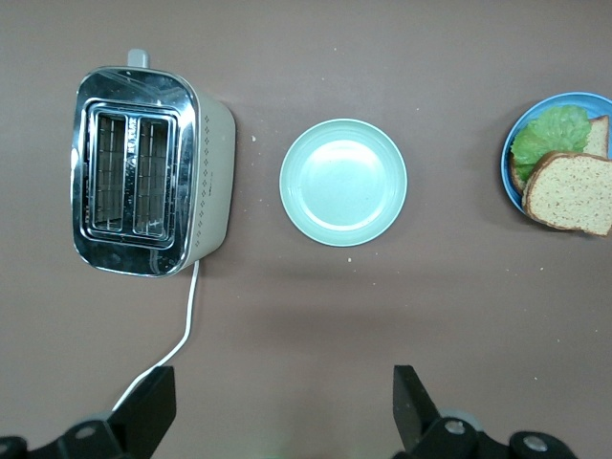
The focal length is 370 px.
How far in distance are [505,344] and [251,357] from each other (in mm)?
439

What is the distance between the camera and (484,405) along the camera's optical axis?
64.2 centimetres

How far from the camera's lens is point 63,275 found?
2.181ft

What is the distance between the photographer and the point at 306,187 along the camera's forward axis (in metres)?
0.603

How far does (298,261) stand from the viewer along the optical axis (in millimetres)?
628

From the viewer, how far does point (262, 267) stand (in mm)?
634

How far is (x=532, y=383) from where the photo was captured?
629 mm

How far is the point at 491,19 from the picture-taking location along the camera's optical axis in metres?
0.551

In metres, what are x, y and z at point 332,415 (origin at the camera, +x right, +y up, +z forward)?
(0.042, -0.329, 0.667)

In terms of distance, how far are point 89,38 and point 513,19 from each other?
667mm

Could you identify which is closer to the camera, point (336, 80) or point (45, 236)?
point (336, 80)

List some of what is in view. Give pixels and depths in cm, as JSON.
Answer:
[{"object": "blue plate", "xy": [506, 165], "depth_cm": 56.8}, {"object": "toaster", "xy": [143, 172], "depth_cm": 45.6}, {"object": "pale green plate", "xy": [287, 183], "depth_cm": 59.4}]

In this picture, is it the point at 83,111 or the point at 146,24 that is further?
the point at 146,24

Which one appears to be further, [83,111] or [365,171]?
[365,171]

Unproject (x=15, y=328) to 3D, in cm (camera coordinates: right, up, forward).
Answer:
(-55.0, -17.8, 68.8)

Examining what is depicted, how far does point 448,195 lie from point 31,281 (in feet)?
2.463

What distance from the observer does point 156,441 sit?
0.131m

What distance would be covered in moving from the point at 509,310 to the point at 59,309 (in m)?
0.795
